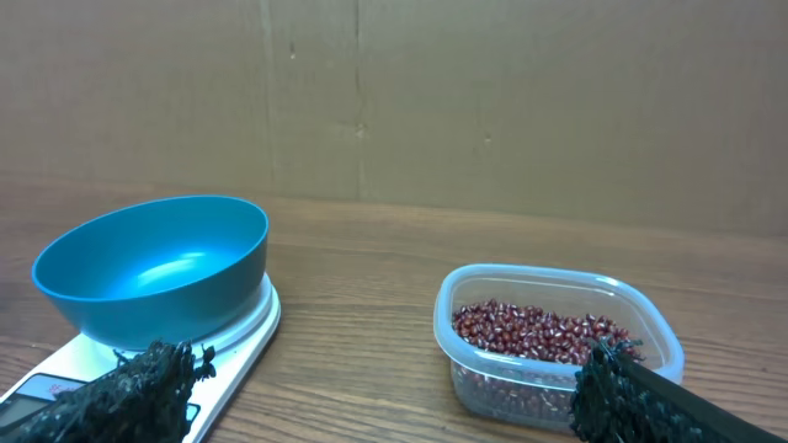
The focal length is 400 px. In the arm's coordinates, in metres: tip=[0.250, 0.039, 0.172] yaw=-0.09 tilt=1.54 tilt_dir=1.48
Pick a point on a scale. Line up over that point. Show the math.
Scale: at (83, 361)
Spot straight below the gripper: below the picture
Offset right in the picture: about -0.237 m
Offset up in the picture: about 0.156 m
Picture right, in the arm's axes = (cos(yaw), sin(yaw)) = (cos(-0.09), sin(-0.09)) = (0.996, -0.090)
Picture up, in the arm's axes = (-sin(yaw), cos(yaw)) = (0.090, 0.996)
Move = offset right * picture right + offset up * picture up = -0.237 * (0.996, -0.090) + 0.156 * (0.090, 0.996) = (-0.222, 0.177) m
Target = tip + move = (0.250, 0.039) + (-0.222, 0.177) = (0.028, 0.216) m
Distance to move = sqrt((-0.222)^2 + 0.177^2) = 0.284 m
Lined up before moving (within 0.02 m)? 0.284 >= 0.02, so no
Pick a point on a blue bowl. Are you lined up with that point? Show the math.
Blue bowl: at (149, 276)
Spot straight below the gripper: below the picture
Offset right in the picture: about -0.228 m
Offset up in the picture: about 0.243 m
Picture right, in the arm's axes = (cos(yaw), sin(yaw)) = (cos(-0.09), sin(-0.09)) = (0.996, -0.090)
Picture up, in the arm's axes = (-sin(yaw), cos(yaw)) = (0.090, 0.996)
Move = offset right * picture right + offset up * picture up = -0.228 * (0.996, -0.090) + 0.243 * (0.090, 0.996) = (-0.205, 0.263) m
Target = tip + move = (0.250, 0.039) + (-0.205, 0.263) = (0.045, 0.302) m
Distance to move = sqrt((-0.205)^2 + 0.263^2) = 0.333 m
Lined up (within 0.02 m)? 0.333 >= 0.02, so no
